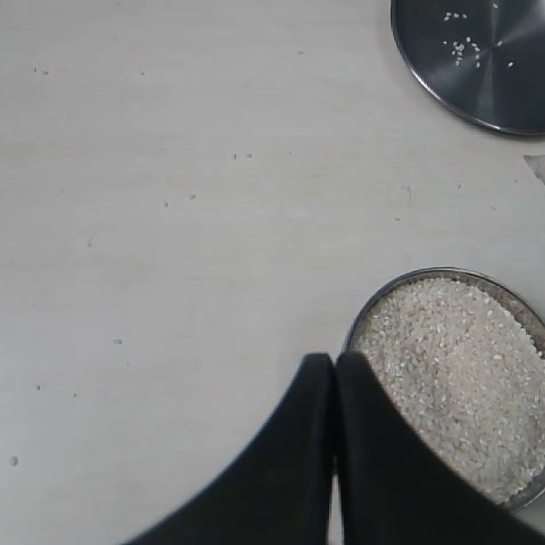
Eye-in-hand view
Suppose you drive the end effector forward by 4 inches. Would you still come up short of the bowl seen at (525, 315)? Answer yes or no. -> yes
Where is the bowl left-right relative to the gripper fingers, and how far in inches? A rough figure will do. -> right by 5
